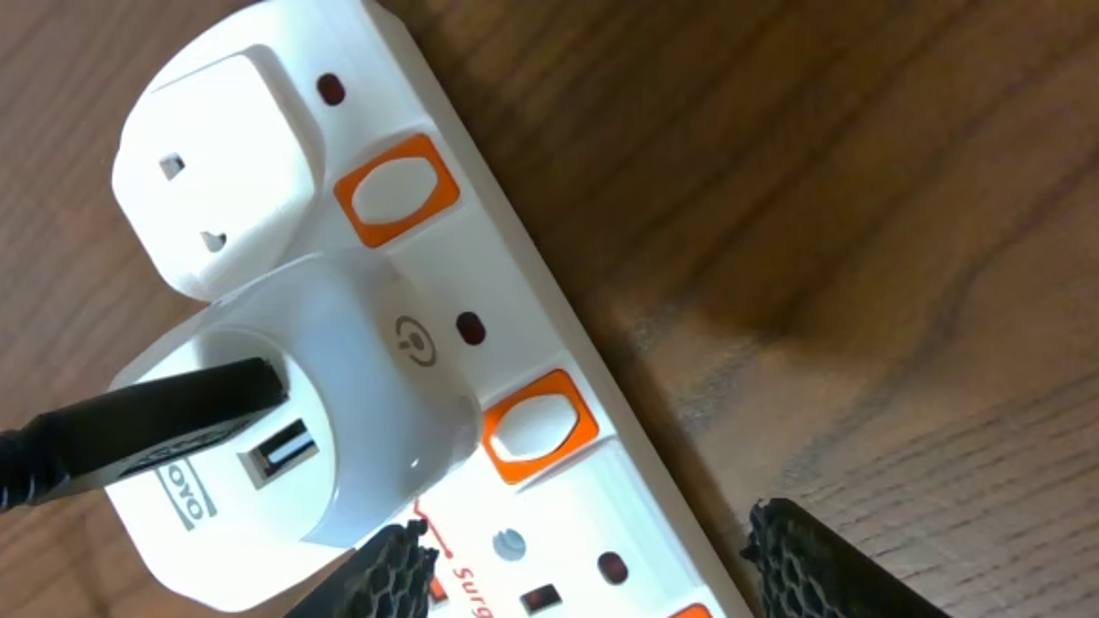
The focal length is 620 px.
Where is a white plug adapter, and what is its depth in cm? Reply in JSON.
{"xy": [320, 472], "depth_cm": 9.3}
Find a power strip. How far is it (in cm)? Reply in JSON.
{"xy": [295, 115], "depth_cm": 11.9}
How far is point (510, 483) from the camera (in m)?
0.121
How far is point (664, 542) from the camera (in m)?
0.120
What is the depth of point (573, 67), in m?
0.129
